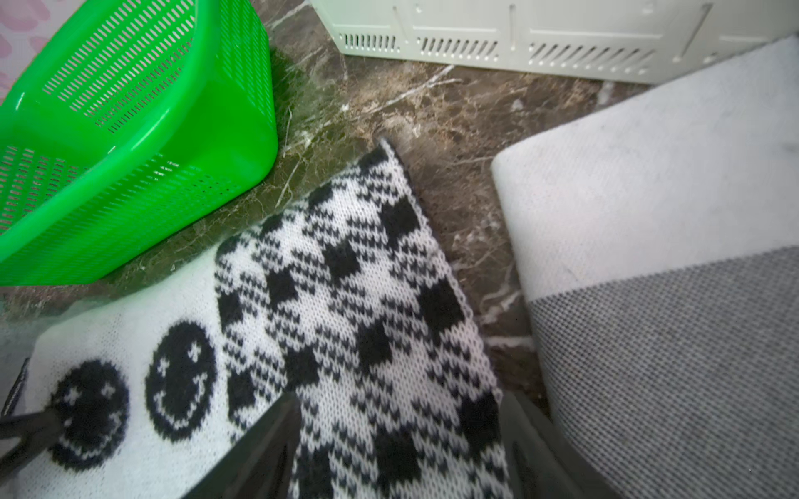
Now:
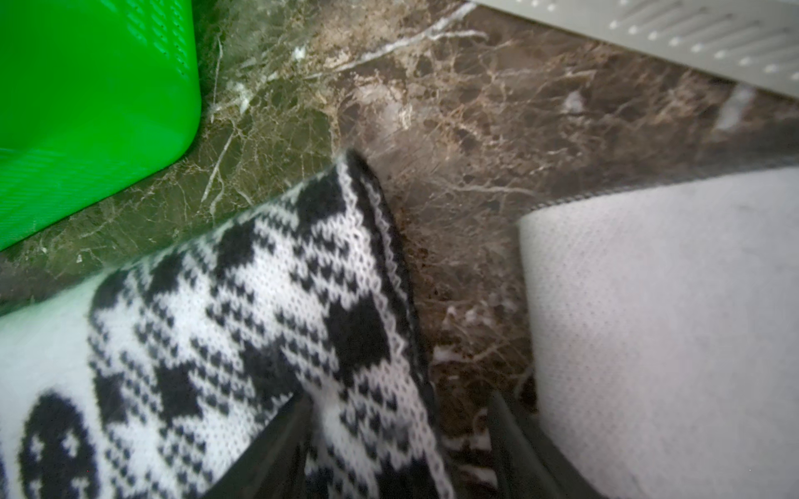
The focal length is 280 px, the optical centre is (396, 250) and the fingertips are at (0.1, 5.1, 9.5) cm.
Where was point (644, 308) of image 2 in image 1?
[563, 186]
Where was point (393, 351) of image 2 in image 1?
[421, 223]
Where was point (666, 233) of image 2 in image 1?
[568, 146]
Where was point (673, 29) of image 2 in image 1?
[559, 58]
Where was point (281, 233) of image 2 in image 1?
[350, 178]
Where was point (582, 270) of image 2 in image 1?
[526, 174]
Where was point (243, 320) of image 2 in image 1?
[325, 231]
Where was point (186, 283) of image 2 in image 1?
[287, 221]
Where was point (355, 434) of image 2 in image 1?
[401, 277]
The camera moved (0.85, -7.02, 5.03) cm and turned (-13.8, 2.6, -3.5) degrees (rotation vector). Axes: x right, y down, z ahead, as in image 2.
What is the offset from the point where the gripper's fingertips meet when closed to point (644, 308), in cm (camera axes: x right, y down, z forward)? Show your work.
Match in image 1: (563, 186)
Lens distortion: small
Without the rotation = (563, 186) rotated by (13.8, -2.6, 3.5) degrees = (565, 123)
Shift in y = 123 − 308 = -185 px
Pixels from centre = 123 − 250 = -127 px
Depth = (focal length × move down − pixels from centre × move ahead) / shift = (280 × (-7.02) − (-127) × 5.03) / (-185) = (-1965.6 − (-638.81)) / (-185) = -1326.79 / (-185) = 7.2 cm
Right of the camera = (x − centre x) × depth / focal length = (644 − 396) × 7.2 / 280 = 6.4 cm
Down from the camera = (y − centre y) × depth / focal length = (308 − 250) × 7.2 / 280 = 1.5 cm
Offset = (right, down, depth) − fingertips = (6.4, 1.5, 7.2) − (0.1, 5.1, 9.5) = (6.3, -3.6, -2.3) cm
Between the fingers? no
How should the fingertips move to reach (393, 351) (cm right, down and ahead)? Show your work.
Match in image 1: (421, 223)
Lens distortion: small
Without the rotation = (421, 223) rotated by (13.8, -2.6, 3.5) degrees = (413, 153)
Shift in y = 153 − 351 = -198 px
Pixels from centre = 153 − 250 = -97 px
Depth = (focal length × move down − pixels from centre × move ahead) / shift = (280 × (-7.02) − (-97) × 5.03) / (-198) = (-1965.6 − (-487.91)) / (-198) = -1477.69 / (-198) = 7.5 cm
Right of the camera ≈ -0.1 cm
Down from the camera ≈ 2.5 cm
Offset = (right, down, depth) − fingertips = (-0.1, 2.5, 7.5) − (0.1, 5.1, 9.5) = (-0.2, -2.6, -2.0) cm
Between the fingers? no
